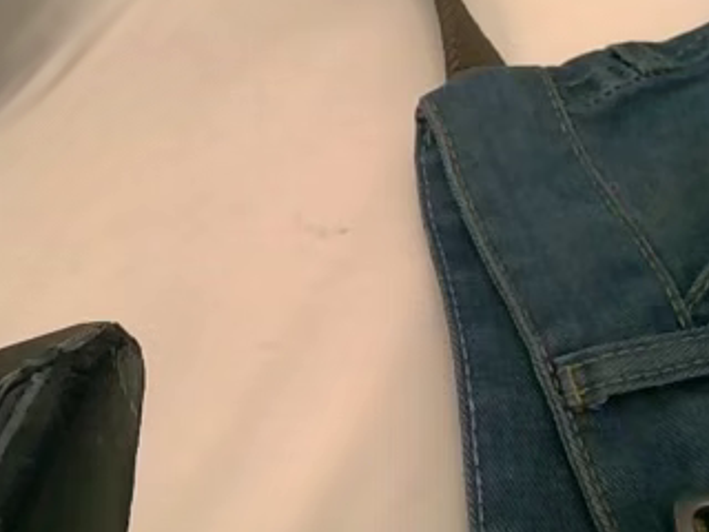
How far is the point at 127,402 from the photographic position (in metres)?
0.092

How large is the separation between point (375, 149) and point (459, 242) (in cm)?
5.6

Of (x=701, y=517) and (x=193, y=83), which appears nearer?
(x=701, y=517)

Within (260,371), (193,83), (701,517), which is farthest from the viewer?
(193,83)

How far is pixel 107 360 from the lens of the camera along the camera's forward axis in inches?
3.36

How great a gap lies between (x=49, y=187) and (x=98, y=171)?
0.78 inches

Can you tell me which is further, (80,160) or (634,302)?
(80,160)

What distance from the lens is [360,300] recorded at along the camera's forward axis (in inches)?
9.45

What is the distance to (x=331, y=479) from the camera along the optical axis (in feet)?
0.687

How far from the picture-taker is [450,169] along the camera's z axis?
24.1cm

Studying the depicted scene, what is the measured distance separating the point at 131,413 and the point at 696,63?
0.211 metres

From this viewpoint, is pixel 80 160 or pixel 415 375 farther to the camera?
pixel 80 160

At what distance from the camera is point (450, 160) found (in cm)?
24.3

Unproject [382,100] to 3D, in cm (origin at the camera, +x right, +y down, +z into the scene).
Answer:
(0.9, -5.5, 29.0)

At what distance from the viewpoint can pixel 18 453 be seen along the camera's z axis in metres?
0.066

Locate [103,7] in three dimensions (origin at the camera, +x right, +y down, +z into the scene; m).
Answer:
(-0.108, -0.111, 0.377)

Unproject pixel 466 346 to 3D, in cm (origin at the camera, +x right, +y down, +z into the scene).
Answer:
(2.8, 2.0, 21.5)

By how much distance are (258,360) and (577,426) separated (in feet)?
0.293

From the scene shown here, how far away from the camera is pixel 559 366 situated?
0.198 m

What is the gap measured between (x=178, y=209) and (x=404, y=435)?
11.8 centimetres

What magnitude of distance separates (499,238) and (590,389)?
0.165 feet

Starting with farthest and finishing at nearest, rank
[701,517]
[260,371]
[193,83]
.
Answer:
1. [193,83]
2. [260,371]
3. [701,517]

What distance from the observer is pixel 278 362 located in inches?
9.23
